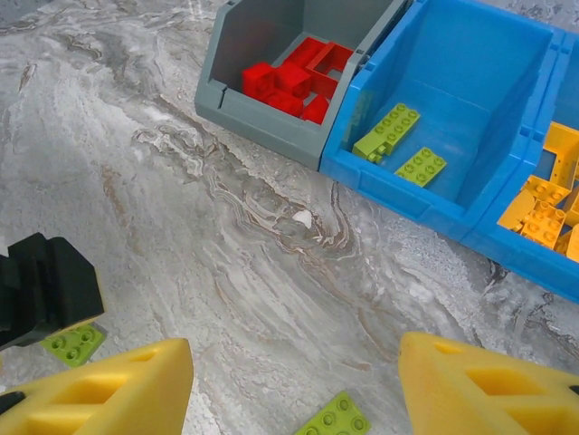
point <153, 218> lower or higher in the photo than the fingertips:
Higher
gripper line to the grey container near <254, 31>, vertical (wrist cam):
94 mm up
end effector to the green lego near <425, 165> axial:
297 mm
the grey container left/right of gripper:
Left
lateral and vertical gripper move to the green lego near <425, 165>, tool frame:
145 mm to the right, 39 mm down
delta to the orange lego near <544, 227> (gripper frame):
251 mm to the right, 84 mm down, 240 mm forward
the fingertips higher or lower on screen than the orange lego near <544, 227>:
Lower
